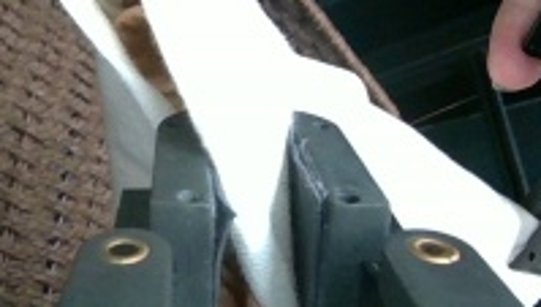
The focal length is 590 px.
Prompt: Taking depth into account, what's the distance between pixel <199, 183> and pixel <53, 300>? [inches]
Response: Measured in 3D, the distance from pixel <199, 183> to pixel <53, 300> is 8 inches.

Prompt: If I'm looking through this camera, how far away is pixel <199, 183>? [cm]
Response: Pixel <199, 183> is at a depth of 8 centimetres.

